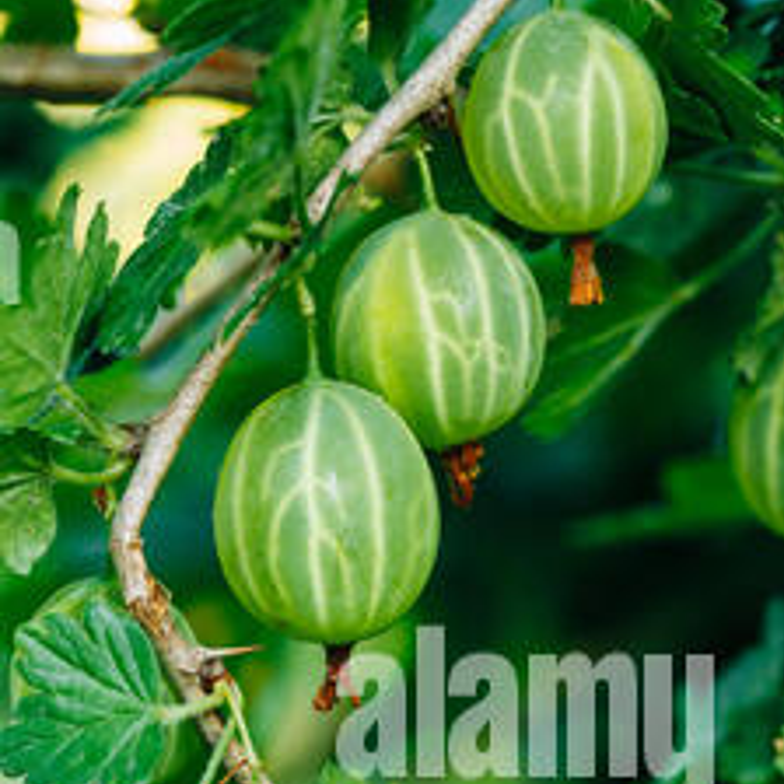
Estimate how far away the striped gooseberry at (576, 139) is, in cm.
33.2
